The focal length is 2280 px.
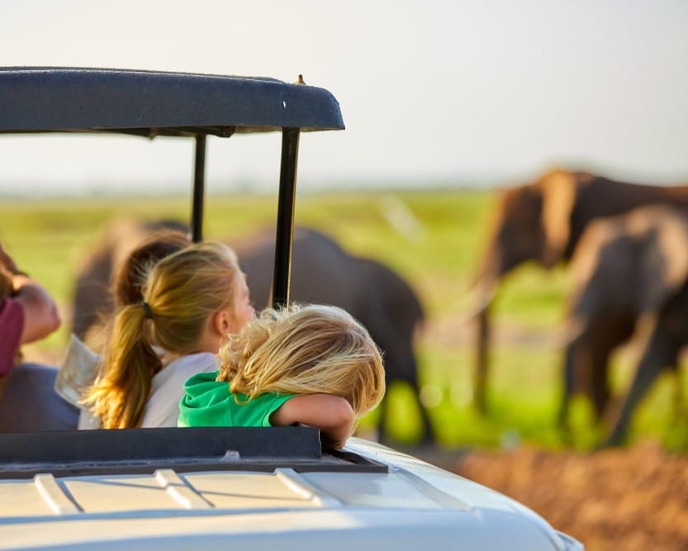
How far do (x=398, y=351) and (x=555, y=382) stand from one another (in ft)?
26.0

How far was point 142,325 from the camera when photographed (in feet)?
14.6

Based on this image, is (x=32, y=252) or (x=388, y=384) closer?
(x=388, y=384)

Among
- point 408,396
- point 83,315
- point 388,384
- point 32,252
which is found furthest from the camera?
point 32,252

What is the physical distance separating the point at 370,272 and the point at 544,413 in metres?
3.10

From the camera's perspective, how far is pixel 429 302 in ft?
126

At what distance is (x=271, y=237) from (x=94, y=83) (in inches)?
540

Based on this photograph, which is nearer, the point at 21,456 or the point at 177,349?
the point at 21,456

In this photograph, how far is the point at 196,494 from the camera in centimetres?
275

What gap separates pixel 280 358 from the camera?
346cm

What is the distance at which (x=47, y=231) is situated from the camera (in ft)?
141

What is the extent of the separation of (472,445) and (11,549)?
51.6 feet

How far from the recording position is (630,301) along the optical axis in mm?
17513

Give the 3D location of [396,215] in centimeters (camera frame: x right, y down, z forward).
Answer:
(99, -113, 4297)

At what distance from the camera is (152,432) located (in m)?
3.19

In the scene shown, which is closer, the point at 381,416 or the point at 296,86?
the point at 296,86

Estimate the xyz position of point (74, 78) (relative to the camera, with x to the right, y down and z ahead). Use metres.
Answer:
(-0.40, -0.29, 3.41)

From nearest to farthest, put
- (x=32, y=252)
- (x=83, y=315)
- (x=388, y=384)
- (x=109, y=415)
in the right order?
(x=109, y=415) < (x=83, y=315) < (x=388, y=384) < (x=32, y=252)

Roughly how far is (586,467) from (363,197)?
33076 mm

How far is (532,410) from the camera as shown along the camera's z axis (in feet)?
69.5

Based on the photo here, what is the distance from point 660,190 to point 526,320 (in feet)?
37.1

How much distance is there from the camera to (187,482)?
2871mm

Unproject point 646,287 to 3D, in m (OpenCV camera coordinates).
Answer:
(2.27, 0.09, 17.13)
